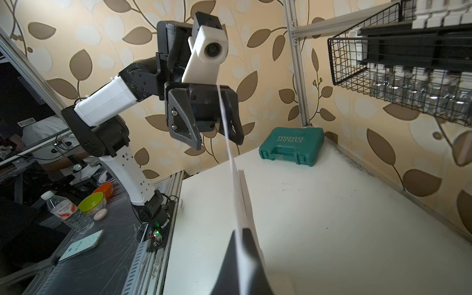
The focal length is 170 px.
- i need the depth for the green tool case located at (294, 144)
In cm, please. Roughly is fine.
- 69 cm
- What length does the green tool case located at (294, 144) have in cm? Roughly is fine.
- 24 cm
